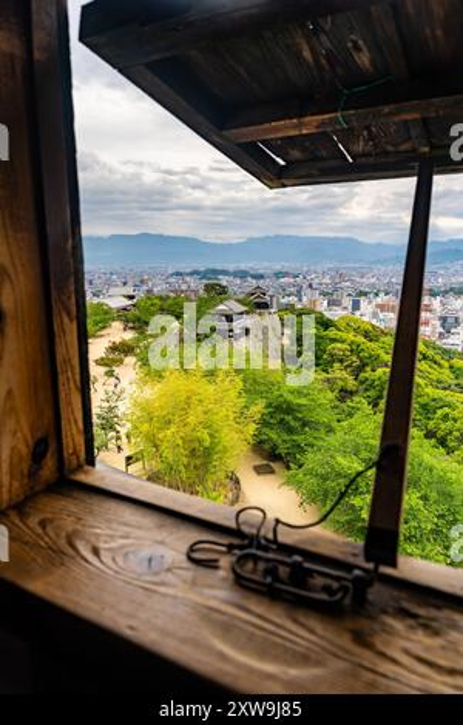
Please estimate the real-world length of the wooden beam at (402, 387), taking its longest visible dimension. I need it in mm.
about 500 millimeters
How far off is the wooden beam at (402, 387) from the hanging cord at (338, 497) (mm)?
about 157 millimeters
Need depth of the hanging cord at (338, 497) from the camera. I need it in mm.
about 594 millimeters
